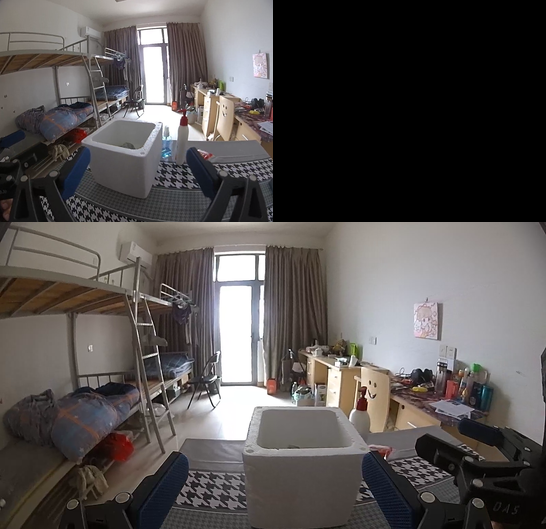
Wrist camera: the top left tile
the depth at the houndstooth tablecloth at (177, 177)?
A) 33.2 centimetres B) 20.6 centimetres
A)
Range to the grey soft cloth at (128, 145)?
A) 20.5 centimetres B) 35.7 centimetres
B)
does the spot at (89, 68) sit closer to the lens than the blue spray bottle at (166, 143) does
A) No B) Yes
A)
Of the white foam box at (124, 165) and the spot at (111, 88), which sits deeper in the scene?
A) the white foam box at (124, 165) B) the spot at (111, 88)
B)
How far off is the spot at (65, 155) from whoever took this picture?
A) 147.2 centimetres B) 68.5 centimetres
A)
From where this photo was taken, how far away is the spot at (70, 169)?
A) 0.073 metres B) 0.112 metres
A)
